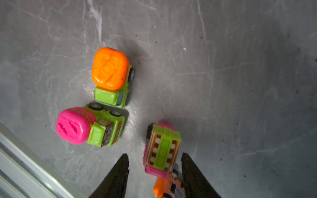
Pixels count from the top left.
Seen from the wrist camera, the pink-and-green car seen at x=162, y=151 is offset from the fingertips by 0.7 centimetres right.
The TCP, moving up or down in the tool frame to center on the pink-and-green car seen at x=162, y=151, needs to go 0.9 centimetres up.
